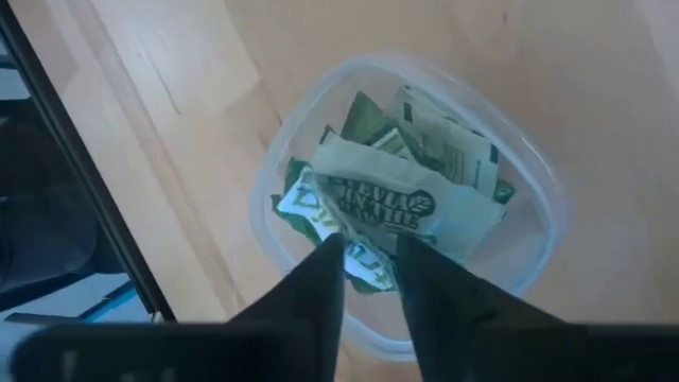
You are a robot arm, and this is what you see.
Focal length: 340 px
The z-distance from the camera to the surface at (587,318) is 0.13 m.
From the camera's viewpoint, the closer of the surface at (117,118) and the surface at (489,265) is the surface at (489,265).
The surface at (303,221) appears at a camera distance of 0.12 m.
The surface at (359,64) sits 0.15 m from the camera.
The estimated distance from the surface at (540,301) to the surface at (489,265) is 0.02 m.
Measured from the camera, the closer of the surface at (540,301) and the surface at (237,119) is the surface at (540,301).
